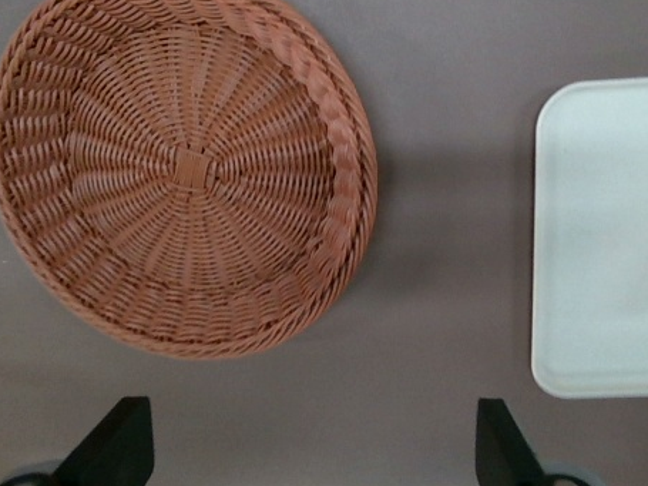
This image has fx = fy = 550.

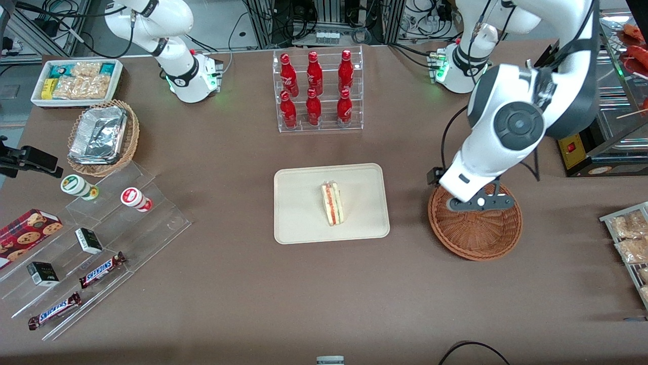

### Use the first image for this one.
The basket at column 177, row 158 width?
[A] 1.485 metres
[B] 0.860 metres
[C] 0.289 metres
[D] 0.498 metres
C

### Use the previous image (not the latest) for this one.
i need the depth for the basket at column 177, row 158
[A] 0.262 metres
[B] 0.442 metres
B

